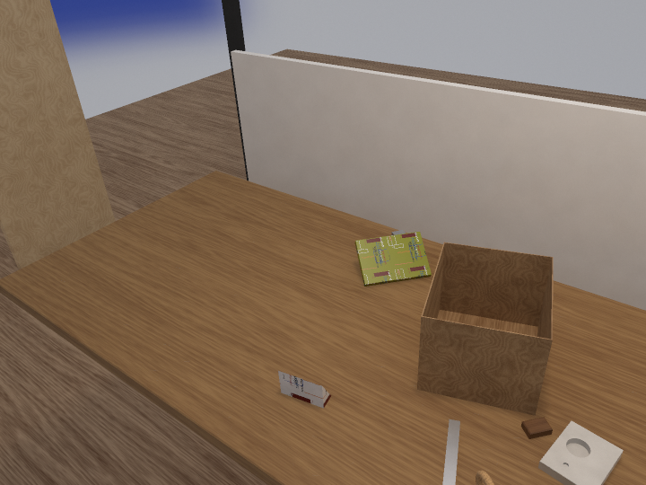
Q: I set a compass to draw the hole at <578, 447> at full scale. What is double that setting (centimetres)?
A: 3.0cm
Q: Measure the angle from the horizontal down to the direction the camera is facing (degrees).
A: 33°
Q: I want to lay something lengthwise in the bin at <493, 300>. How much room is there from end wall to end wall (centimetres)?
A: 19.7cm
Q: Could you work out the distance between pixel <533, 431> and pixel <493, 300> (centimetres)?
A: 25.4cm
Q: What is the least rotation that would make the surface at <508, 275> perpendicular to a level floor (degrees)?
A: 0°
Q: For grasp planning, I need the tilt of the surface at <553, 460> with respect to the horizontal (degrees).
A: 0°
